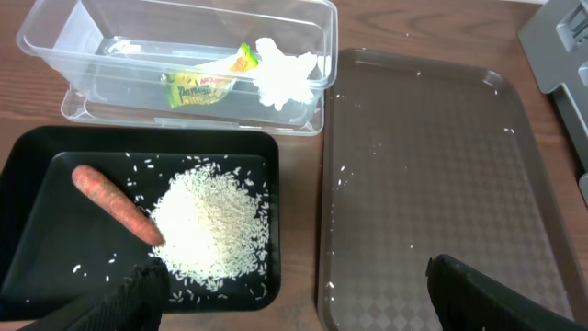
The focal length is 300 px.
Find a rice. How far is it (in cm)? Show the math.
Location: (207, 221)
Opposite edges: (189, 277), (229, 174)
Size in pixels = sqrt((229 - 189)**2 + (277 - 174)**2) = 110 px
Physical size ~ 11.9 cm
Depth = focal length * physical size / size in pixels = 300 * 11.9 / 110 = 32.5 cm
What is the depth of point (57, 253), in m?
0.296
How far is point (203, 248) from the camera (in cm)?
31.1
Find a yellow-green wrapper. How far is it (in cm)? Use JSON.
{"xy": [198, 87], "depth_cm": 33.1}
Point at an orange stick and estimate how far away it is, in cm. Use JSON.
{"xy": [116, 202], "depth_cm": 30.3}
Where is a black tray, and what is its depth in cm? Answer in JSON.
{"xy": [38, 229], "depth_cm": 30.5}
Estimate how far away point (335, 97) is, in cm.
42.8
